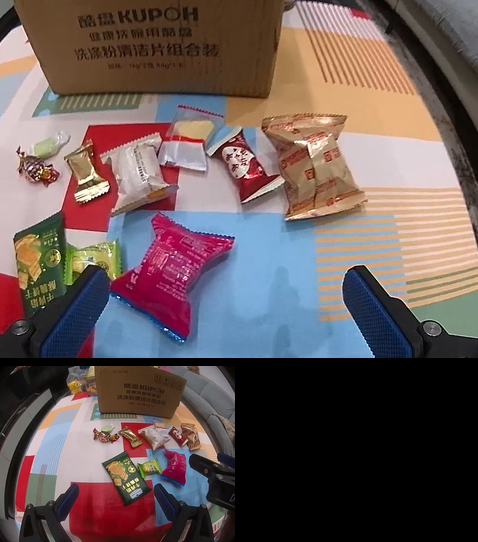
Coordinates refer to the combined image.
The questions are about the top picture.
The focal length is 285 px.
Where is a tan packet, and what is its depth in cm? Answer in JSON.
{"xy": [314, 167], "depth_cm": 18.3}
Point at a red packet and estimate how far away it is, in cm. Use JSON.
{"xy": [247, 164], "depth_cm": 20.1}
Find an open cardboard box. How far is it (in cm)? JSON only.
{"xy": [158, 21], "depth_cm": 18.9}
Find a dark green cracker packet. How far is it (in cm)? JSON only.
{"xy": [40, 261], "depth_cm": 17.1}
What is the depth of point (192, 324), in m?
0.164
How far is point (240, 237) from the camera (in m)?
0.195
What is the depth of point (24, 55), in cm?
33.1
